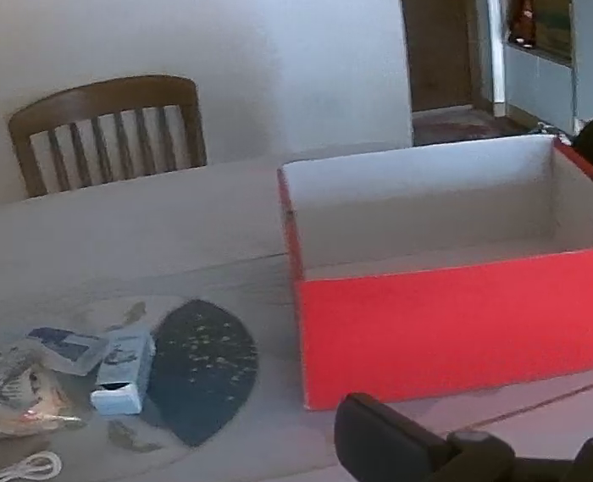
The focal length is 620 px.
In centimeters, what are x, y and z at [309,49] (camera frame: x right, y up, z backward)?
(4.6, 47.0, -152.4)

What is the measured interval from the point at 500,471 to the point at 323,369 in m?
0.346

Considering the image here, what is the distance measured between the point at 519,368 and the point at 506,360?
1.7 cm

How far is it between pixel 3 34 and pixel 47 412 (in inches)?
46.87

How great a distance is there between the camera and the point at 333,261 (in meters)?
0.618

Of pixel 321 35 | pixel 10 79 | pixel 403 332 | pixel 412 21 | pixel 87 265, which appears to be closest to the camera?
pixel 403 332

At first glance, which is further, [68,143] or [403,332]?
[68,143]

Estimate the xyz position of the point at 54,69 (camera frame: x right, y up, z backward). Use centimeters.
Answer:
(-56.0, 41.6, -138.4)

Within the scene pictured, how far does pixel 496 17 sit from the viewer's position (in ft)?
10.132

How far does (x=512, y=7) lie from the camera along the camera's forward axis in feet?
10.004

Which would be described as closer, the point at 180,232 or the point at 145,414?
the point at 145,414

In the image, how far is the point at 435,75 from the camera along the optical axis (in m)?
3.367

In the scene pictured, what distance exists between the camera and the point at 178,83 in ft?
4.598

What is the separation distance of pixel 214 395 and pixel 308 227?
7.80 inches

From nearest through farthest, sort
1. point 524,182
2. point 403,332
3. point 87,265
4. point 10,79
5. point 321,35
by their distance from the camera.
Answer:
1. point 403,332
2. point 524,182
3. point 87,265
4. point 10,79
5. point 321,35

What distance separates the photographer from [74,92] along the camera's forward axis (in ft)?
4.504

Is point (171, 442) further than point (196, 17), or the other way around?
point (196, 17)

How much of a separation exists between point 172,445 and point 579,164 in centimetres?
41.9

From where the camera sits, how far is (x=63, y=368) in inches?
17.83

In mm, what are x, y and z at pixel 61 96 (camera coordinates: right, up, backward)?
(-534, 340, -1366)

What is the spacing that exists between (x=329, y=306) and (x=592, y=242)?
0.281 metres

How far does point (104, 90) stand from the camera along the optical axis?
1391 millimetres

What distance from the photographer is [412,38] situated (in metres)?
3.247
